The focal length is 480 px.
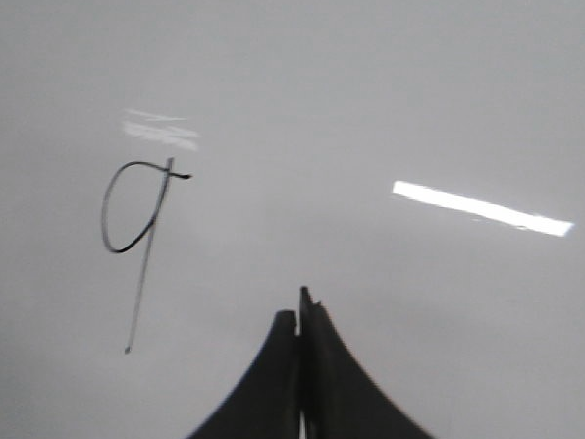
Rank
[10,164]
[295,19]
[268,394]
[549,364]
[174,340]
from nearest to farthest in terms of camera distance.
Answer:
1. [268,394]
2. [549,364]
3. [295,19]
4. [174,340]
5. [10,164]

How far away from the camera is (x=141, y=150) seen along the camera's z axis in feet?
1.338

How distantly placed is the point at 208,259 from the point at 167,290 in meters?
0.046

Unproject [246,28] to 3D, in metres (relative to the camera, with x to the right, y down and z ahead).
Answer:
(-0.036, -0.150, 0.380)

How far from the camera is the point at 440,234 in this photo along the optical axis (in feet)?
1.112

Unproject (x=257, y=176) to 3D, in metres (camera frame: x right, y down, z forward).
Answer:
(-0.027, -0.034, 0.378)

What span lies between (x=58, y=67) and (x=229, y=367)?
0.300 meters

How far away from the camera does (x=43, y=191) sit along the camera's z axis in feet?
1.427

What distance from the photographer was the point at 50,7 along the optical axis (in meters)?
0.432

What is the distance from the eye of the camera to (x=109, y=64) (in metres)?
0.417

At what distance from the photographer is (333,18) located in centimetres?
36.1

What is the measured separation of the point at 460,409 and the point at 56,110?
40.6cm

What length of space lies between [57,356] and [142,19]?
0.988 ft

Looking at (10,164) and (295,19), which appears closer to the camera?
(295,19)

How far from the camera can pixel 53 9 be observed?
16.99 inches

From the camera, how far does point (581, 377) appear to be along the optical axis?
0.315 meters

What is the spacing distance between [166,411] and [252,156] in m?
0.223

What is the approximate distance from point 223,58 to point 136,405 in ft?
0.971

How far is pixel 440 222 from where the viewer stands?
1.112 ft

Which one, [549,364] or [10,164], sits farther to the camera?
[10,164]

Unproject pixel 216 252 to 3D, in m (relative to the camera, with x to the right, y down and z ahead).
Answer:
(-0.061, 0.027, 0.389)

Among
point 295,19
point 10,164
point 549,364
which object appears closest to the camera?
point 549,364

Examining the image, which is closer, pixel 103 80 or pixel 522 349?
pixel 522 349
